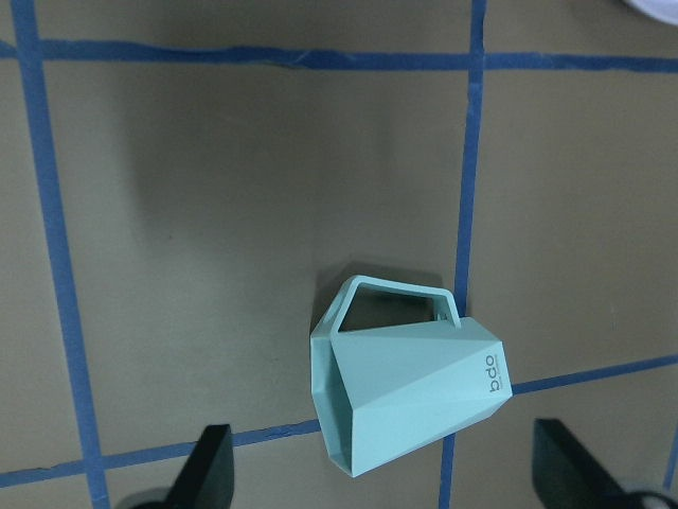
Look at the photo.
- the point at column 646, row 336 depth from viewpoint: 41 cm.
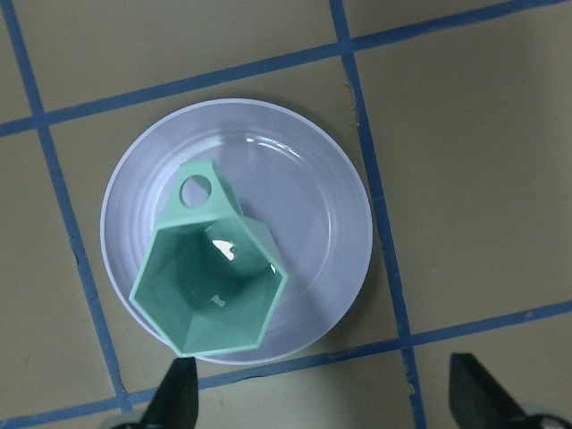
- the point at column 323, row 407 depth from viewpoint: 35 cm.
